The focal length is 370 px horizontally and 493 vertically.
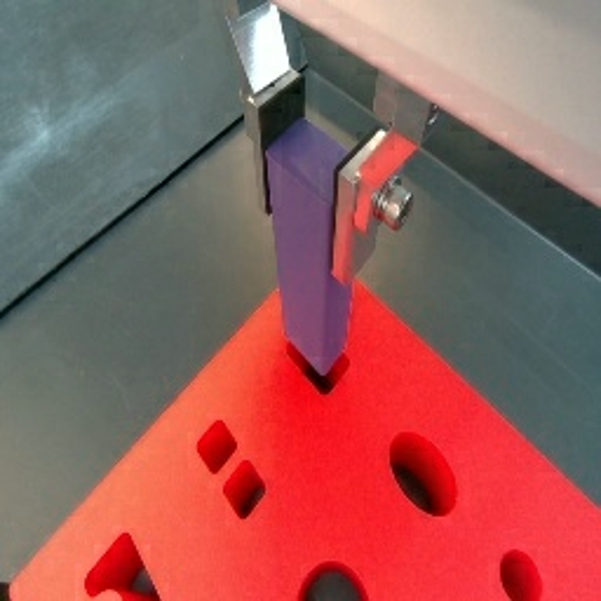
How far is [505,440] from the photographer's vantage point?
0.19 meters

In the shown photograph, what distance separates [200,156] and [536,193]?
0.31m

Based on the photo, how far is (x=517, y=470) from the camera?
18.4 cm

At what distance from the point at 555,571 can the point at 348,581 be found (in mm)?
102

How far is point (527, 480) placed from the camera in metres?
0.18

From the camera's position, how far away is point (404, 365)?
0.21 m

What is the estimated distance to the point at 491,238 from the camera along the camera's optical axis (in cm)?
30.5

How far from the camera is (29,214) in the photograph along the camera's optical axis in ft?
1.05

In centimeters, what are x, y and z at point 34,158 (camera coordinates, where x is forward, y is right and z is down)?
(32.0, -22.9, -9.4)

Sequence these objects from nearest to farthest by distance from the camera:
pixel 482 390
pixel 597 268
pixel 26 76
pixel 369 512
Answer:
pixel 369 512 < pixel 482 390 < pixel 597 268 < pixel 26 76

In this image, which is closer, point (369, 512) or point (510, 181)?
point (369, 512)

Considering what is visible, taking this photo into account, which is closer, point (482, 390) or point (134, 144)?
point (482, 390)

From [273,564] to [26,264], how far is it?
11.51 inches

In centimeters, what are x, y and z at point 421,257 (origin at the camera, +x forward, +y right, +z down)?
(30.4, 10.6, -2.7)

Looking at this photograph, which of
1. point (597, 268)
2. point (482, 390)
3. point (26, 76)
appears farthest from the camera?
point (26, 76)

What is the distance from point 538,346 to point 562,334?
20 millimetres

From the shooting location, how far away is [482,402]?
7.87 inches

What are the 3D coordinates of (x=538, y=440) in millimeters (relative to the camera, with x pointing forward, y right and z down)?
(236, 159, 68)

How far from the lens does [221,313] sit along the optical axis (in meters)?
0.30

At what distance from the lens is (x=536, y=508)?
0.18 meters

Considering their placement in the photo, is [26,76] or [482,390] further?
[26,76]

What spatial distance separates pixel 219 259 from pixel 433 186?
20.0 cm

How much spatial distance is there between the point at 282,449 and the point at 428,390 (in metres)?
0.09
